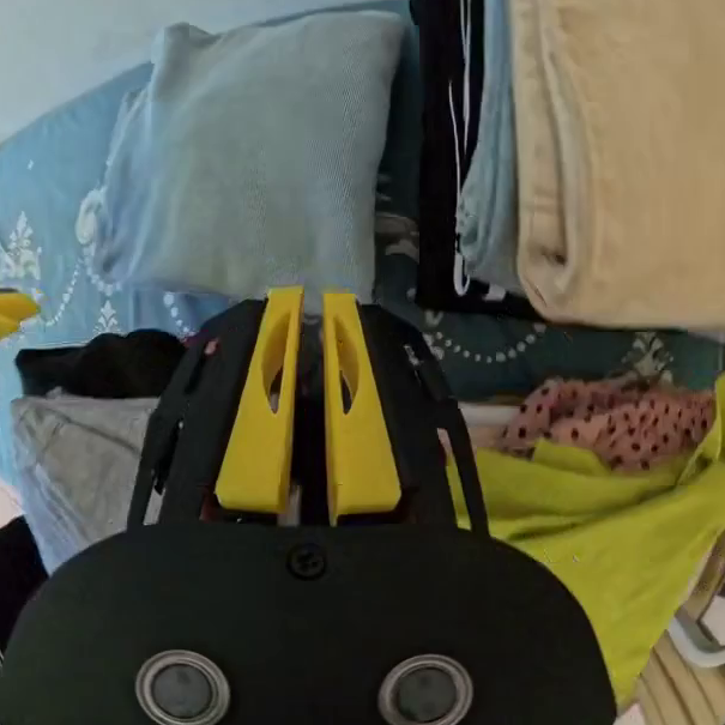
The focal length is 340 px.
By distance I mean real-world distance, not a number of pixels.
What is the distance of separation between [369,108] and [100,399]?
0.962 ft

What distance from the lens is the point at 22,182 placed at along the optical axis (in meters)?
0.39

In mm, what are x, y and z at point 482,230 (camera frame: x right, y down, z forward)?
(55, -56, 139)

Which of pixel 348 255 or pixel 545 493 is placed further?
pixel 348 255

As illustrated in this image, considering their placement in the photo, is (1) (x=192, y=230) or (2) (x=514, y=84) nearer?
(2) (x=514, y=84)

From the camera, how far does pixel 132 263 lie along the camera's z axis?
24.2cm

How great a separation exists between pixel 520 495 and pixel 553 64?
0.21 meters

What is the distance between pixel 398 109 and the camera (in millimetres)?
277

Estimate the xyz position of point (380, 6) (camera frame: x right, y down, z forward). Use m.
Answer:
(0.045, -0.406, 0.252)

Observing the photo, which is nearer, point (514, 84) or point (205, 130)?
point (514, 84)

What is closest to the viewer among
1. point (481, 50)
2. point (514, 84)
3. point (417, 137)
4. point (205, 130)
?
point (514, 84)

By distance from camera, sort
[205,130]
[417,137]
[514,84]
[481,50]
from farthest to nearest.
[417,137] → [205,130] → [481,50] → [514,84]

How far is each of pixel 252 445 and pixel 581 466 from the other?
18.5cm

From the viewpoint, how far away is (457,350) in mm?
314

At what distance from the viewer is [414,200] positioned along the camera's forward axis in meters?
0.30

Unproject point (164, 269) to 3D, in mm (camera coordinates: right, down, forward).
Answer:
(-160, -73, 235)

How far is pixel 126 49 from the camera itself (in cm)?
28.1

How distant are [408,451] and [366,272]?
0.545 ft

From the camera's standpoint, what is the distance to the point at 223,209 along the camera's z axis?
20.6 cm

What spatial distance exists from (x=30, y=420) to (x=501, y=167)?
0.34 m

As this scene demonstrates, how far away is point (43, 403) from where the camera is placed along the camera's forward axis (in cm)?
18.0

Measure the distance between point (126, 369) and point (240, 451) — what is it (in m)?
0.20

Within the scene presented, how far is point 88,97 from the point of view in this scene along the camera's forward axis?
34.5 cm
